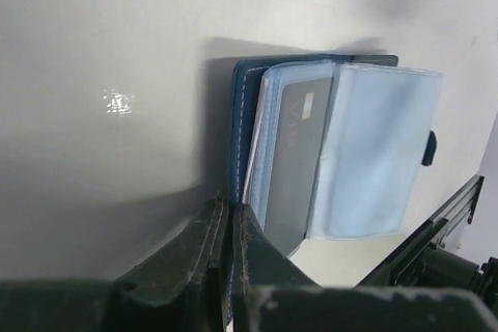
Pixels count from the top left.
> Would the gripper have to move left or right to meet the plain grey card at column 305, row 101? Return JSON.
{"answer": "right"}
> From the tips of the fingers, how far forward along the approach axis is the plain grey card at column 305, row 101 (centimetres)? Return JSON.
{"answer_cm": 4.6}
